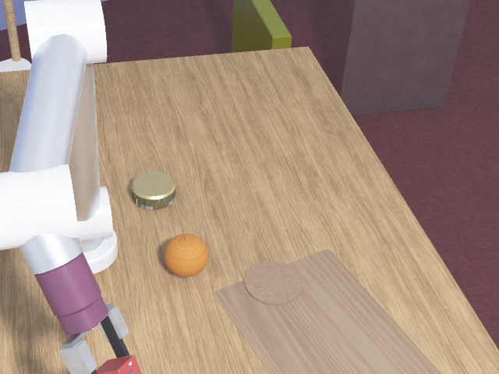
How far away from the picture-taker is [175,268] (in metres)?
1.333

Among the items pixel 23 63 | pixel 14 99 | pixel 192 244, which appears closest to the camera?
pixel 192 244

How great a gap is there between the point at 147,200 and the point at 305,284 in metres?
0.340

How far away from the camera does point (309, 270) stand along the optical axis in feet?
4.589

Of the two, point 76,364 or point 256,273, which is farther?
point 256,273

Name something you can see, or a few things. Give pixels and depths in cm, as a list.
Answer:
- coaster (274,283): 136.5 cm

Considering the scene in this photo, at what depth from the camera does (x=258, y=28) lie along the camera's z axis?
9.046 feet

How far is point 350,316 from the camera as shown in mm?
1321

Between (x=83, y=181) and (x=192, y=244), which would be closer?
(x=83, y=181)

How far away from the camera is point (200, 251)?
1336 mm

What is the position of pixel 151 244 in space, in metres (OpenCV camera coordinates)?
(-0.178, 0.104, 1.427)

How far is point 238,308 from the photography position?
51.97 inches

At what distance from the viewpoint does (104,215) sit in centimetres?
130.9

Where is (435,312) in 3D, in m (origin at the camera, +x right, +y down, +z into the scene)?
(0.318, 0.214, 1.341)

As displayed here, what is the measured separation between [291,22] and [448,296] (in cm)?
266.2

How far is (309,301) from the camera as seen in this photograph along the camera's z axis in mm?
1343

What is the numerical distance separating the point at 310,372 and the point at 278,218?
359mm

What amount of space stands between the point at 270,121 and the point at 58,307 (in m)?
0.928
